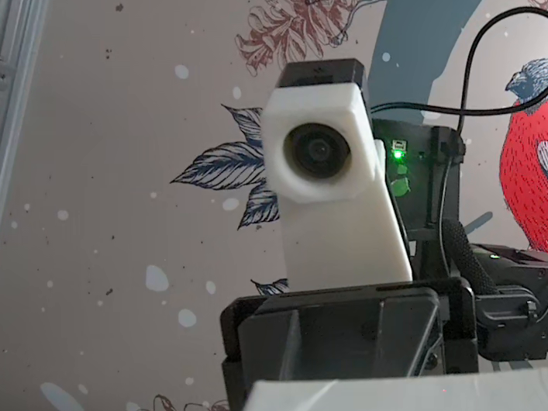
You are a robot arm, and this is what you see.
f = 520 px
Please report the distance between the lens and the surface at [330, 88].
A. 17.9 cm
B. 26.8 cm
A. 17.9 cm
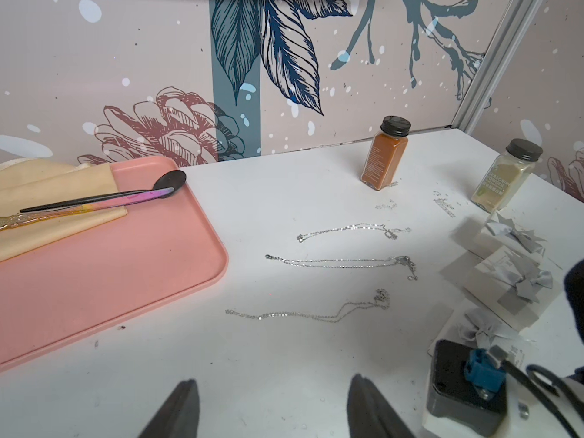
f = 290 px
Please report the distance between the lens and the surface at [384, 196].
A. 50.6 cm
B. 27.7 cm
A. 50.6 cm
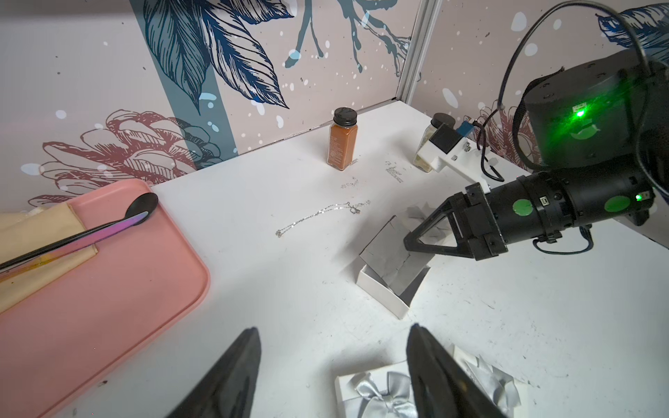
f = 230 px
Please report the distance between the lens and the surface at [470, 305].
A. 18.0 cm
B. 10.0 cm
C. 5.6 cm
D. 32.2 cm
D. 32.2 cm
